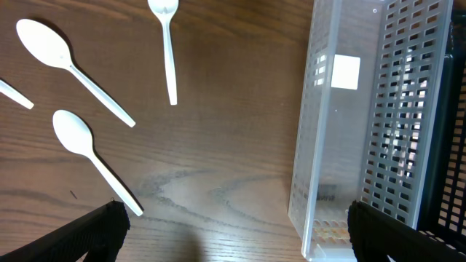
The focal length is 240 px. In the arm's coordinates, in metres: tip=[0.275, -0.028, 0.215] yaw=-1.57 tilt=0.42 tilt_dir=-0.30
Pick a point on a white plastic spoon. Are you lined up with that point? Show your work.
White plastic spoon: at (10, 92)
Going straight down, the gripper lands at: (211, 147)
Gap right in the image: about -0.244 m
Gap up in the image: about 0.068 m
Image right, in the arm's axes = (cos(yaw), sin(yaw)) = (cos(-1.57), sin(-1.57)) = (0.001, -1.000)
Image up, in the arm's axes = (-sin(yaw), cos(yaw)) = (1.000, 0.001)
Move = gap right * image right + gap up * image up = -0.244 * (0.001, -1.000) + 0.068 * (1.000, 0.001) = (0.068, 0.244) m
Goal = tip + move = (0.275, -0.028) + (0.068, 0.244) = (0.343, 0.216) m
Distance to move = sqrt(0.068^2 + 0.244^2) = 0.253 m
Lined up (within 0.02 m)? 0.253 >= 0.02, so no
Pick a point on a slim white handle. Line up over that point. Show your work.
Slim white handle: at (97, 92)
Going straight down, the gripper lands at: (211, 147)
Gap right in the image: about -0.144 m
Gap up in the image: about 0.070 m
Image right, in the arm's axes = (cos(yaw), sin(yaw)) = (cos(-1.57), sin(-1.57)) = (0.001, -1.000)
Image up, in the arm's axes = (-sin(yaw), cos(yaw)) = (1.000, 0.001)
Move = gap right * image right + gap up * image up = -0.144 * (0.001, -1.000) + 0.070 * (1.000, 0.001) = (0.070, 0.144) m
Goal = tip + move = (0.275, -0.028) + (0.070, 0.144) = (0.345, 0.116) m
Distance to move = sqrt(0.070^2 + 0.144^2) = 0.160 m
Already lined up (within 0.02 m)? 0.160 >= 0.02, so no
